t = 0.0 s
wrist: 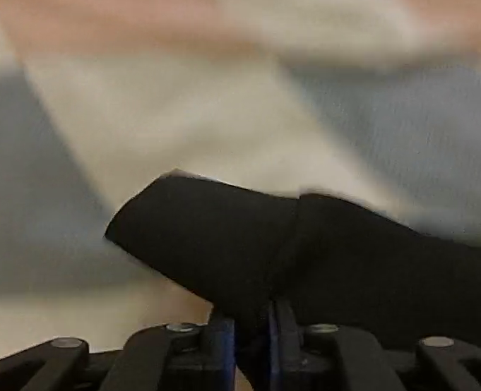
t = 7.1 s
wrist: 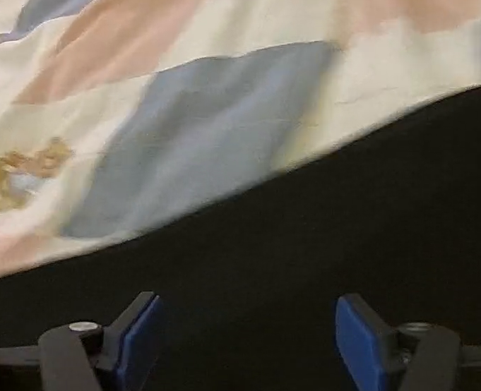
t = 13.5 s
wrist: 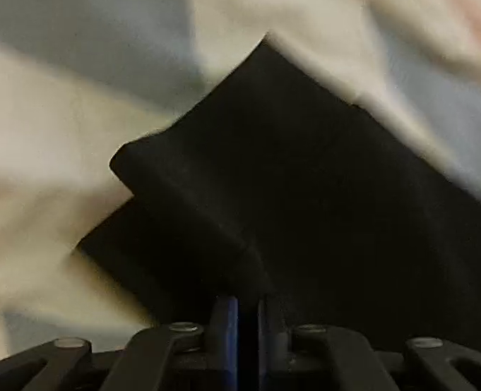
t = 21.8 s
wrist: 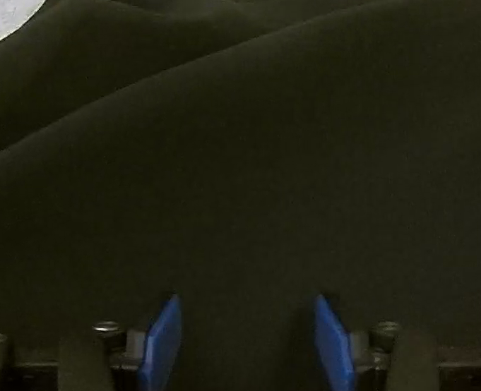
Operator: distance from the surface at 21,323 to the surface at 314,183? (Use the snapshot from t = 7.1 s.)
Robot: Around 17.9 centimeters, point to point.
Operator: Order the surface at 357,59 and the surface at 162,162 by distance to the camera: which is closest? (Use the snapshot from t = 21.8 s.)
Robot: That's the surface at 162,162.
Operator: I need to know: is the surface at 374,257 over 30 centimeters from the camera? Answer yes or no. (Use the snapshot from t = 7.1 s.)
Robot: No
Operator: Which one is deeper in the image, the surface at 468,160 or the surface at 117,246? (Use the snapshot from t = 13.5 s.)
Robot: The surface at 468,160 is farther.
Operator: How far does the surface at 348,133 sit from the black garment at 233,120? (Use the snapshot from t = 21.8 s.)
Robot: Just about 4.1 centimeters.
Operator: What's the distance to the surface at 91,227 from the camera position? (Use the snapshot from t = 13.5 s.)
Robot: Roughly 19.6 centimeters from the viewpoint.
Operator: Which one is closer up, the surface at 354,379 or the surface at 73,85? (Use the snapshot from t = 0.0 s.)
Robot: The surface at 354,379.
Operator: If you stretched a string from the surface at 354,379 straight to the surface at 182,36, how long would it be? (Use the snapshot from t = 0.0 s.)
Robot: About 22.3 centimeters.
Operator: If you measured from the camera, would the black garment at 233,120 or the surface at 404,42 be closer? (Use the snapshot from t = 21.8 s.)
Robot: I'd say the black garment at 233,120.
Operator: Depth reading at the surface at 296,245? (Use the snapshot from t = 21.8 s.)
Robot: Estimated at 16.1 centimeters.
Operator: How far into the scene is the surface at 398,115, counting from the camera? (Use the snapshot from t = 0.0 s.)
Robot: The camera is 27.4 centimeters from the surface at 398,115.
